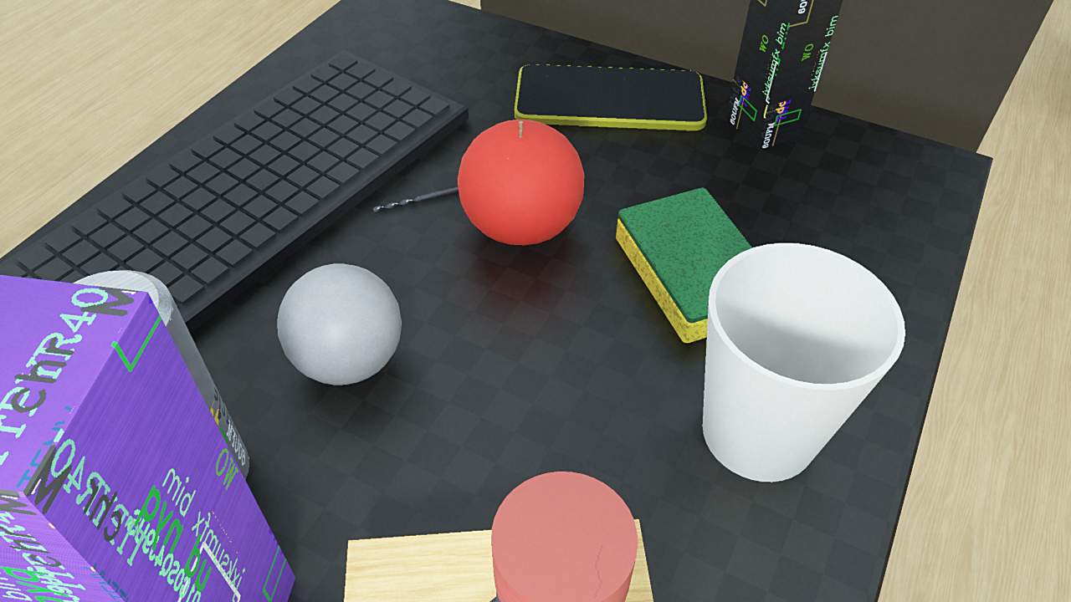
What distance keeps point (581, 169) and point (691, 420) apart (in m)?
0.170

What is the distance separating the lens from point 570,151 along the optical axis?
516mm

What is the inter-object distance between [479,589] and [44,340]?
0.201 m

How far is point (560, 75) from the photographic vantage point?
66.4 centimetres

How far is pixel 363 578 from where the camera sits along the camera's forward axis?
359 millimetres

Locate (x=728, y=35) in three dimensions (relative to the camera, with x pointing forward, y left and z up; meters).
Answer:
(0.883, -0.203, 0.280)

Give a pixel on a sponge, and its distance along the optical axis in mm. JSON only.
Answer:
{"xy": [680, 253], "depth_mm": 511}

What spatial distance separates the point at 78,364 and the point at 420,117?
1.365ft

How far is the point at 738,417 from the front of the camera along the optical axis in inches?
15.68

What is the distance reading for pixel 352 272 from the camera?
0.448 meters

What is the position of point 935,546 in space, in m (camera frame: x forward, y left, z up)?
(1.084, -0.518, -0.318)

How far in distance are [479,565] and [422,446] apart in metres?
0.101

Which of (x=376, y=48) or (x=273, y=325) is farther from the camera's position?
(x=376, y=48)

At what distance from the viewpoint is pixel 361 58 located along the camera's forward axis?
2.273ft

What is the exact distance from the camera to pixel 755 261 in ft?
1.344

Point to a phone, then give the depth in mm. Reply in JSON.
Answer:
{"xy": [611, 97], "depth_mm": 645}

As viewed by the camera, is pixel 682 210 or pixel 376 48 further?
pixel 376 48

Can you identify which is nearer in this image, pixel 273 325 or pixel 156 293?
pixel 156 293

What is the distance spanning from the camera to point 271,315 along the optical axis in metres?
0.510
